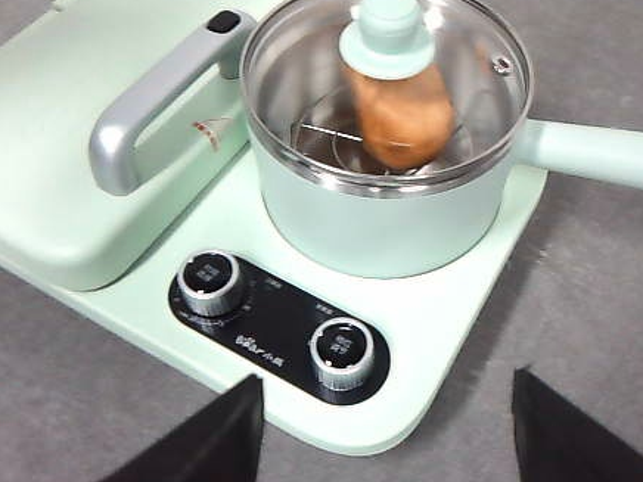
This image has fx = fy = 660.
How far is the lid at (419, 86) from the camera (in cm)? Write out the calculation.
Real size ≈ 15.2 cm
Opposite edges: (244, 86), (531, 86)
Apparent size = 531 - 244 = 287 px
Distance = focal length · real size / apparent size = 660 · 15.2 / 287 = 35.0 cm
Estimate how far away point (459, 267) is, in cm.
39.5
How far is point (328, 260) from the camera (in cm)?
38.3
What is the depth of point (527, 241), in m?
0.47
